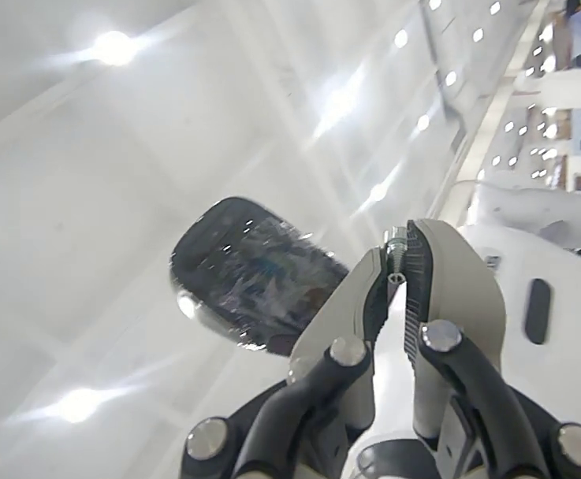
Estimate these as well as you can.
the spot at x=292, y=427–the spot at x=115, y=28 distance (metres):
4.16
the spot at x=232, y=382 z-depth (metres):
4.46
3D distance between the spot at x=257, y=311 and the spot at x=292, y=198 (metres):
4.27
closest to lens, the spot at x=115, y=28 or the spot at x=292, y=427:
spot at x=292, y=427
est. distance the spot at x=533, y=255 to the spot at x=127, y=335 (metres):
4.08
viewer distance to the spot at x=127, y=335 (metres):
3.92
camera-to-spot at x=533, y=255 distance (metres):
0.34
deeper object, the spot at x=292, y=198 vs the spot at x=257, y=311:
spot at x=292, y=198
